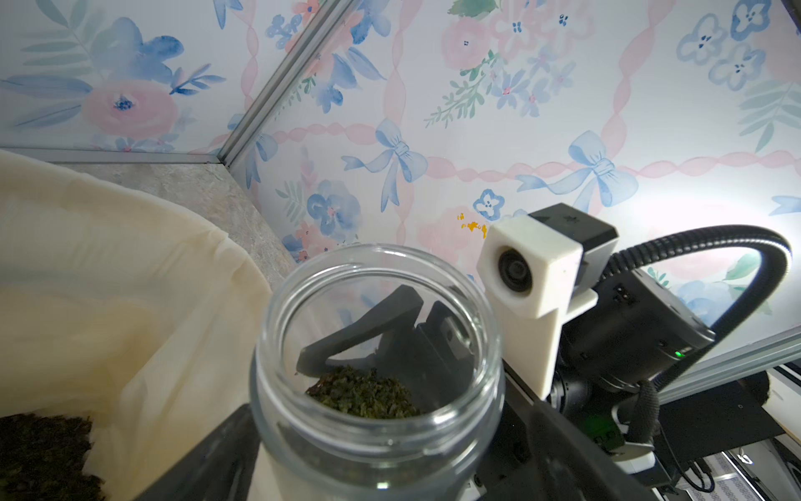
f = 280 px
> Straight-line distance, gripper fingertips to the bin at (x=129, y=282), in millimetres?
231 mm
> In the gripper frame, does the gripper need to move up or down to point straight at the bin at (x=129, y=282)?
down
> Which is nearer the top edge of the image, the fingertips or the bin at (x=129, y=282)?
the bin at (x=129, y=282)
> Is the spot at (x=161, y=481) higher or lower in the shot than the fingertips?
lower
